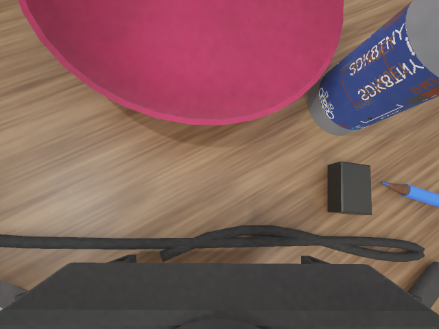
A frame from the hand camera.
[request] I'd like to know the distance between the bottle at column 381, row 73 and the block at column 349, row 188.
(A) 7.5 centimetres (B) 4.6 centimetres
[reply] A
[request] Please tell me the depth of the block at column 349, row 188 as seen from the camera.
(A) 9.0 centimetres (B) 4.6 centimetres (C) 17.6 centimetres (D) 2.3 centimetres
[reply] C
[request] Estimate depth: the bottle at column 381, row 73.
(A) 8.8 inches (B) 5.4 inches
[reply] B
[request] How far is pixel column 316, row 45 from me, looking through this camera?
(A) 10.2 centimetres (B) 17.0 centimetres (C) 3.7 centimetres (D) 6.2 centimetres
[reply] B
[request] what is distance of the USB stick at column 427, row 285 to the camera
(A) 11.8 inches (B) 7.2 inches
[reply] B
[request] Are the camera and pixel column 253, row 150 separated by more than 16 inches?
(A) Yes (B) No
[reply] B
